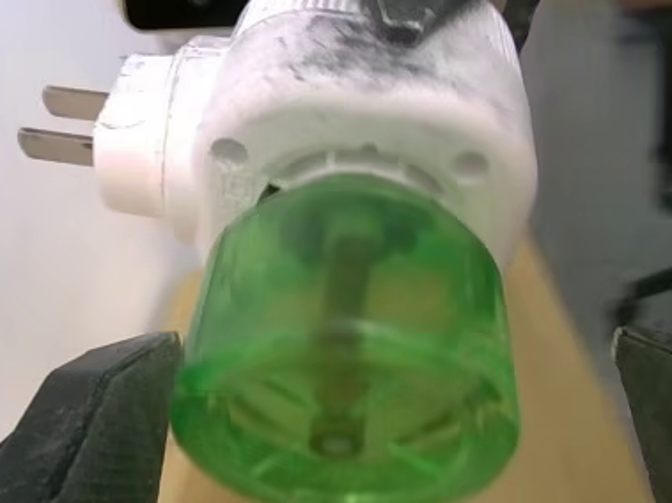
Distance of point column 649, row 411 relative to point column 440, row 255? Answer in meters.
0.034 m
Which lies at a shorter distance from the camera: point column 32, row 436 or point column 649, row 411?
Point column 32, row 436
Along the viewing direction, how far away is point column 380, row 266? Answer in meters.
0.090 m
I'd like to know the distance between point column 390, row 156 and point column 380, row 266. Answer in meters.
0.020 m
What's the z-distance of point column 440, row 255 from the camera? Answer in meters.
0.094 m
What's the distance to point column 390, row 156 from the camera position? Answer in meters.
0.102 m
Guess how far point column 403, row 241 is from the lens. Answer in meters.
0.093 m
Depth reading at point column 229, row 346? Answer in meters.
0.086 m
